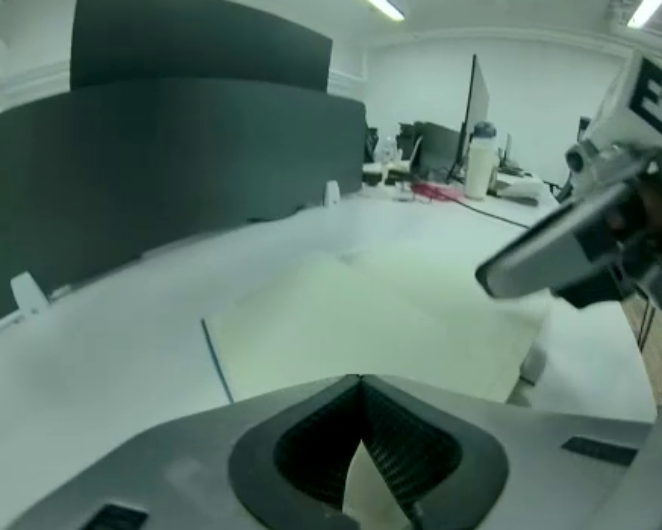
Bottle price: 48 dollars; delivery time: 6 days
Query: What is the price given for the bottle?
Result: The bottle's price is given as 48 dollars.
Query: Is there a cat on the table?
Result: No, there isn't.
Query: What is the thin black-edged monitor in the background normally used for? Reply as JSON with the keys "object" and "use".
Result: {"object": "monitor", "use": "displaying images and text from a computer"}
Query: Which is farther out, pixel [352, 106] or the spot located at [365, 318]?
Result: Pixel [352, 106]
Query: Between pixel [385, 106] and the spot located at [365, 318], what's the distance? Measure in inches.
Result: ~176.1 inches
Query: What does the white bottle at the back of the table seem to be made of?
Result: It seems to be made of plastic or painted metal.
